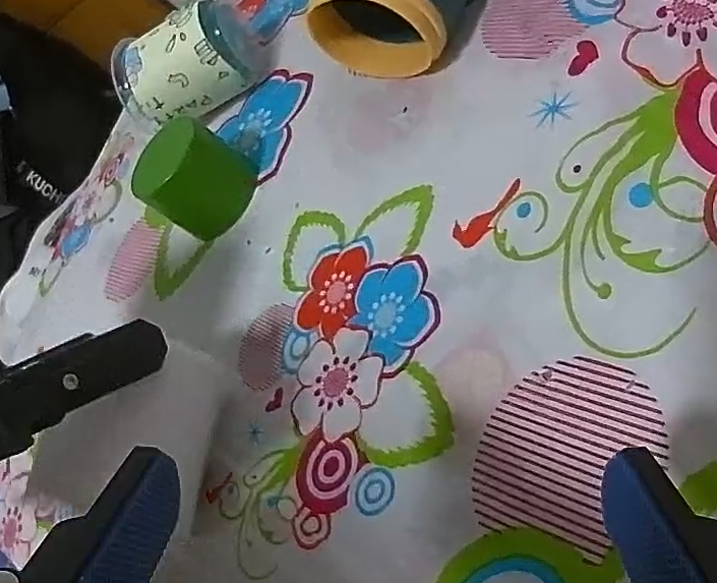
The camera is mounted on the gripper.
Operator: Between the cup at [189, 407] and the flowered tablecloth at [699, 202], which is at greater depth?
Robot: The cup.
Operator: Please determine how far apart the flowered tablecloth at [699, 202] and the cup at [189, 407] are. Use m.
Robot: Straight line: 0.186 m.
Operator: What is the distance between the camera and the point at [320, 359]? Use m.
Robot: 0.239 m, roughly.
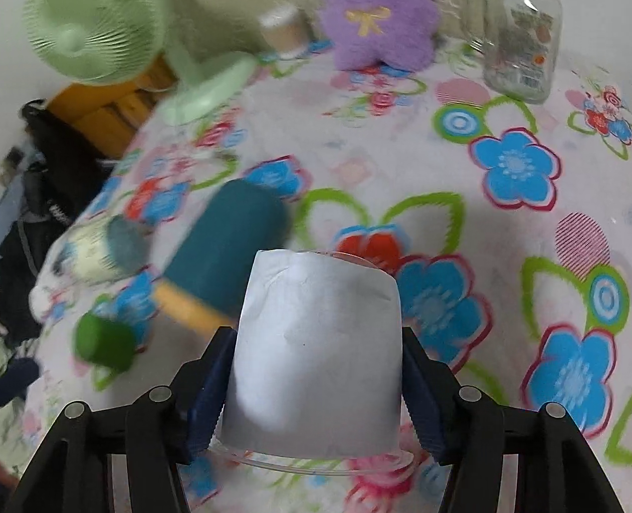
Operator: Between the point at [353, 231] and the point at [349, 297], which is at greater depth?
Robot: The point at [353, 231].
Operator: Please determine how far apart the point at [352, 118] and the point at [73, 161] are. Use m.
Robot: Straight line: 0.901 m.
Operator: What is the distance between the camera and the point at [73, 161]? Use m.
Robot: 0.702 m, roughly.
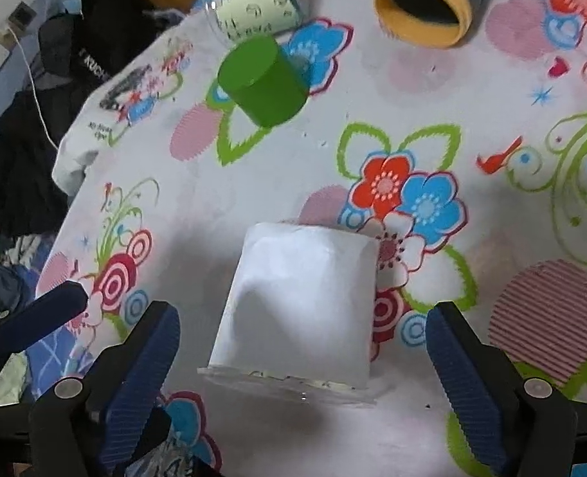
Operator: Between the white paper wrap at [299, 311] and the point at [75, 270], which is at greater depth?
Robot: The point at [75, 270].
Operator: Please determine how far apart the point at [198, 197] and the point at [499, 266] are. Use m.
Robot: Straight line: 0.213 m.
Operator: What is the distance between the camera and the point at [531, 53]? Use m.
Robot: 0.199 m, roughly.
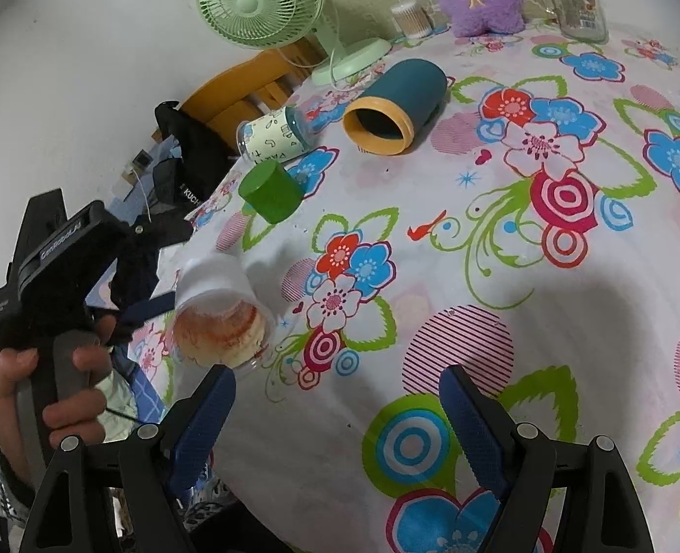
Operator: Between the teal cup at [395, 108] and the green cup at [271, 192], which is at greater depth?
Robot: The green cup.
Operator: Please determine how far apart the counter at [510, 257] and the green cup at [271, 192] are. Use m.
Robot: Straight line: 0.213 m.
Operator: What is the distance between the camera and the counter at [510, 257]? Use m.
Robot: 0.153 m, roughly.
